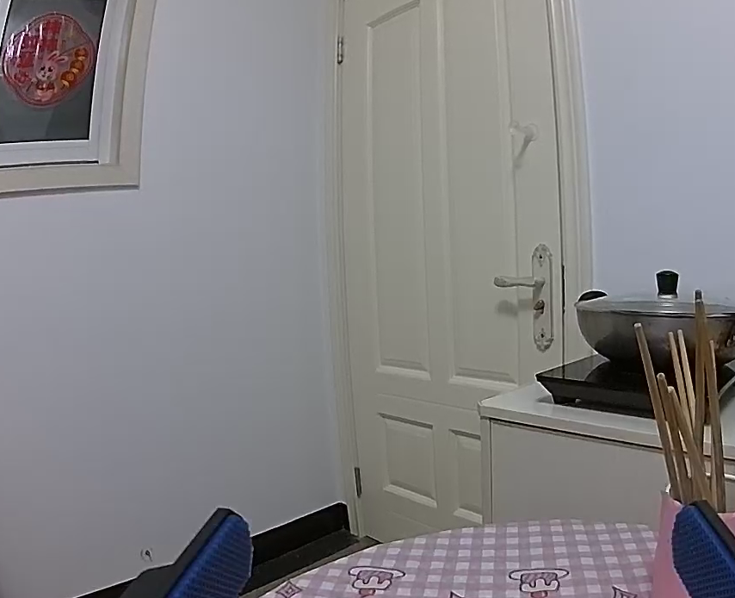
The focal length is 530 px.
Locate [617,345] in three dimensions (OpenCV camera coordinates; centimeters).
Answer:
(36.9, 6.4, 72.8)

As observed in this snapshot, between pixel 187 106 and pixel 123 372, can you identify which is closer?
pixel 123 372

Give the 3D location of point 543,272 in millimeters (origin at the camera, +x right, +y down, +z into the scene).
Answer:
(412, -67, 1210)

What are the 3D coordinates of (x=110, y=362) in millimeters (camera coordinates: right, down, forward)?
(-747, 159, 1401)

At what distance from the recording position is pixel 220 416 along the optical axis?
5.297 feet

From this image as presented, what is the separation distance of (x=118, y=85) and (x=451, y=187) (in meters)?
1.077

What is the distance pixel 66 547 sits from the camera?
126.0cm

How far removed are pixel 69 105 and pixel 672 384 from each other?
1.703 metres

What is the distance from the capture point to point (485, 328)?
136.2 cm

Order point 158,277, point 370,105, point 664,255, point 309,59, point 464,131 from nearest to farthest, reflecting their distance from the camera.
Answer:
point 664,255 → point 464,131 → point 158,277 → point 370,105 → point 309,59

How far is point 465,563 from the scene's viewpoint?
1.463 feet

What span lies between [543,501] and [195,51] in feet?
5.292

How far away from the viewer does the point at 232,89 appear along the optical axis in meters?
1.629

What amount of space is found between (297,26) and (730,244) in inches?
62.57

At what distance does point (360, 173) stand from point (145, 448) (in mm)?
1077

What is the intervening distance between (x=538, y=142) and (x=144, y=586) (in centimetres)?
128.0

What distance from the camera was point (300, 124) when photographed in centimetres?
178.7

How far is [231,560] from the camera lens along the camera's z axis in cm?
9.9

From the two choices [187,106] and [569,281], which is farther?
[187,106]

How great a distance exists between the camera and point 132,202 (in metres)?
1.447

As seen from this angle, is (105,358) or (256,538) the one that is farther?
(256,538)

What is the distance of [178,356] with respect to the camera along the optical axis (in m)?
1.534

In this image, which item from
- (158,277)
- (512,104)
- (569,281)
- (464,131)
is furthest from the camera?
(158,277)
